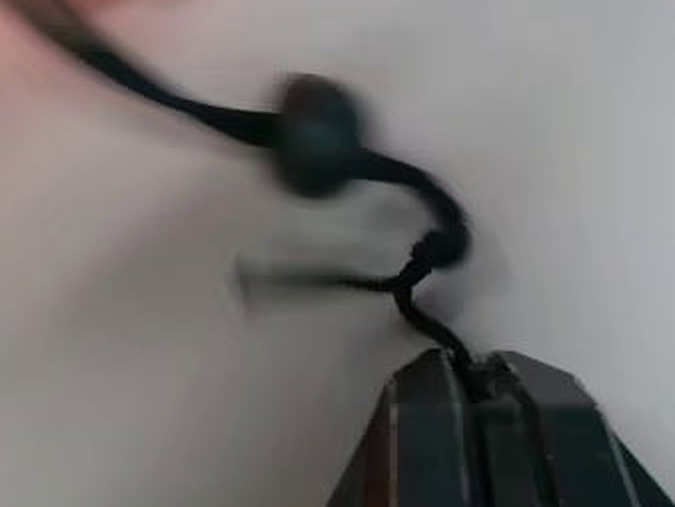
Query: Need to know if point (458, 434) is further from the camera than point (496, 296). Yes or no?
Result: No.
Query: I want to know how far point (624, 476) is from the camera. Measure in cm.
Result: Roughly 6 cm.
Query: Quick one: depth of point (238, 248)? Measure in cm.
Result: Roughly 11 cm.
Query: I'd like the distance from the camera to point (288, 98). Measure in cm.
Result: Roughly 11 cm.
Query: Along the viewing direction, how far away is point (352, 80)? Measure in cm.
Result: Roughly 12 cm.
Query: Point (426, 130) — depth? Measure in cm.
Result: Roughly 12 cm.
